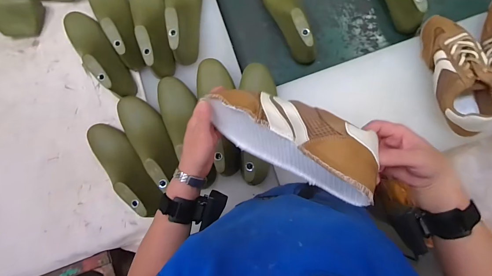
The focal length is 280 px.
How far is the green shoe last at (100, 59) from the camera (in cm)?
64.4
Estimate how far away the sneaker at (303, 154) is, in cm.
34.9
